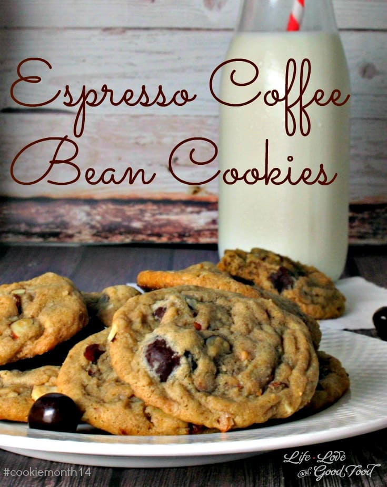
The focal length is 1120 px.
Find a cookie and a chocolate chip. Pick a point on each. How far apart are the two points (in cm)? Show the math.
Cookie: pixel (214, 355), depth ≈ 35.0 cm
Chocolate chip: pixel (161, 358), depth ≈ 34.4 cm
Gap across the image ≈ 1.6 cm
Depth gap = 35.0 − 34.4 = 0.6 cm
Straight-line distance = √(gap across the image² + depth gap²) = √(1.6² + 0.6²) = 1.7 cm
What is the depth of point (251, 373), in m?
0.349
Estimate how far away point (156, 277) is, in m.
0.469
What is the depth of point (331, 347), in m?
0.437
